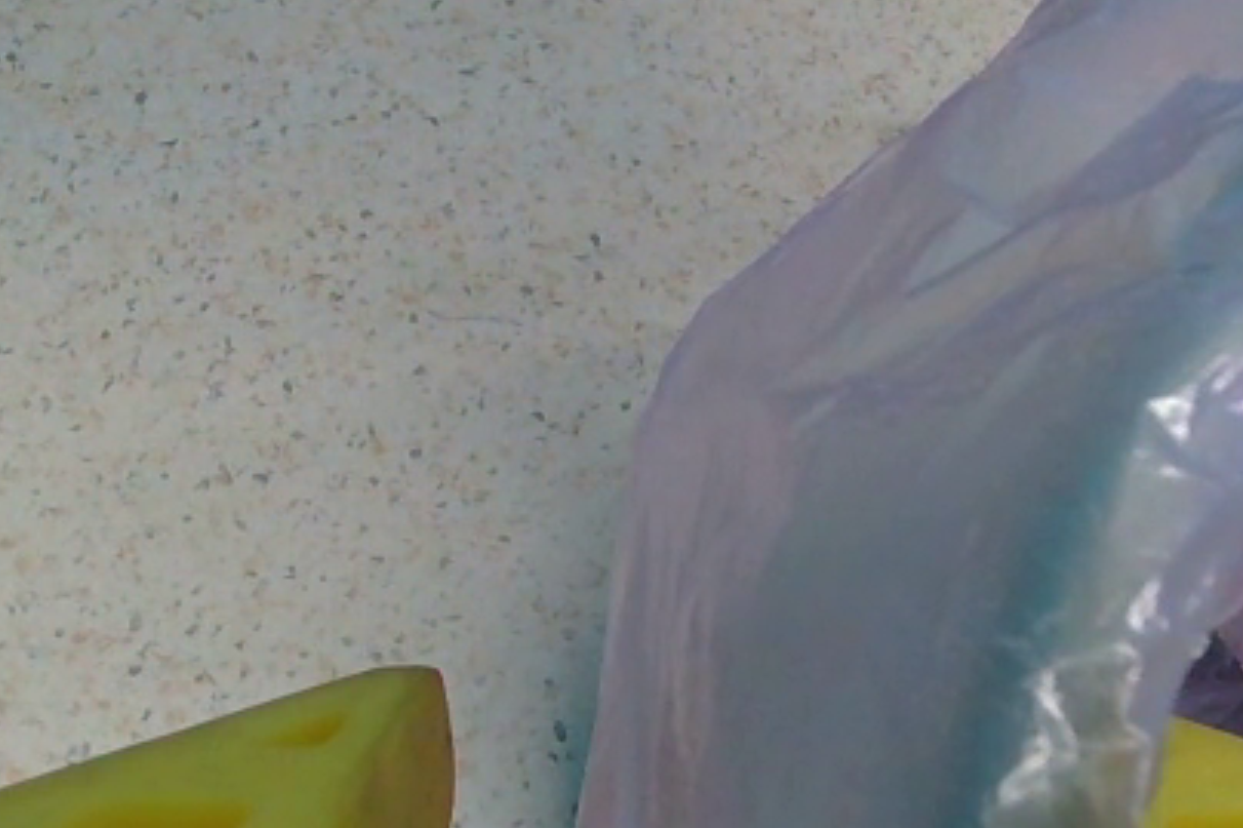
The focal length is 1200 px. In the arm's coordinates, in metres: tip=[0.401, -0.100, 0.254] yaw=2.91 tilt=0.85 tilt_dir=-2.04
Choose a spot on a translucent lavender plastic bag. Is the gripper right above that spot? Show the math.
Translucent lavender plastic bag: pixel (1001, 429)
Where the gripper would land: (705, 736)
Error right in the picture ≈ 0.009 m
Error up in the picture ≈ 0.017 m
Picture right, in the arm's axes = (cos(yaw), sin(yaw)) = (cos(2.91), sin(2.91)) = (-0.973, 0.230)
Picture up, in the arm's axes = (-sin(yaw), cos(yaw)) = (-0.230, -0.973)
Move = error right * picture right + error up * picture up = 0.009 * (-0.973, 0.230) + 0.017 * (-0.230, -0.973) = (-0.013, -0.014) m
Target = tip + move = (0.401, -0.100) + (-0.013, -0.014) = (0.388, -0.114) m
Length of the move = sqrt((-0.013)^2 + (-0.014)^2) = 0.019 m
Lined up (within 0.02 m)? 0.019 < 0.02, so yes
